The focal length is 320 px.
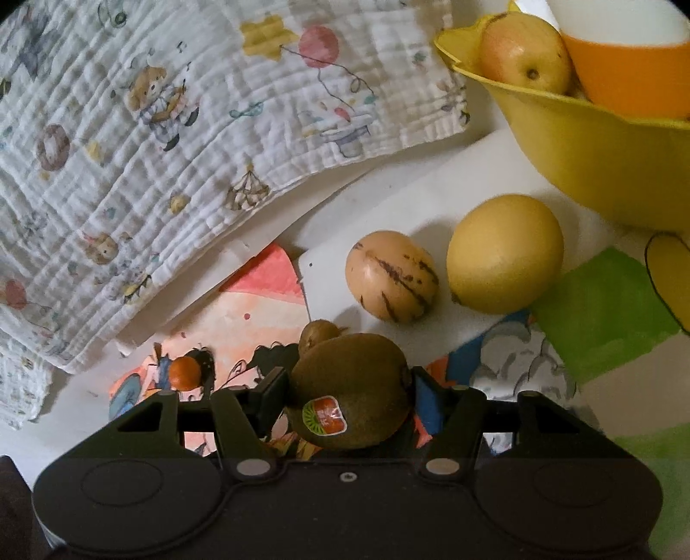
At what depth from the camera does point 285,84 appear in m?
0.15

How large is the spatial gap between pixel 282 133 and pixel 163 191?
0.09 metres

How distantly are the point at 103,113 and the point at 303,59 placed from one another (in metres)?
0.13

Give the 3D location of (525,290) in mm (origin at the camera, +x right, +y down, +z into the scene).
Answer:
(79, -3, 130)

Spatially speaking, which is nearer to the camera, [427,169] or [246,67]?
[246,67]

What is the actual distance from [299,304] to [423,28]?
0.709 ft

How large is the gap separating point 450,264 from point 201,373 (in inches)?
9.39

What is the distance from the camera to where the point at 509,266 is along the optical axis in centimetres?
12.6

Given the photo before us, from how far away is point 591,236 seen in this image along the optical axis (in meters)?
0.14

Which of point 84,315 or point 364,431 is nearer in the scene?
point 364,431

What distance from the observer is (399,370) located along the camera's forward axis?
0.428 feet

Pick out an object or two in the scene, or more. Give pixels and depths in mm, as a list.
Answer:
- tabletop (390,202): 247 mm
- yellow bowl (604,163): 92 mm
- apple (524,51): 108 mm
- kiwi (351,390): 118 mm
- printed quilt (173,129): 159 mm

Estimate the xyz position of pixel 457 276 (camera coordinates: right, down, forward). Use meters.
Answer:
(0.051, -0.009, 0.145)

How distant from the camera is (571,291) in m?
0.14

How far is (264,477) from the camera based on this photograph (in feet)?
0.17

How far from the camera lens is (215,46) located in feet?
0.42

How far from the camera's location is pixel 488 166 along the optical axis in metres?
0.21
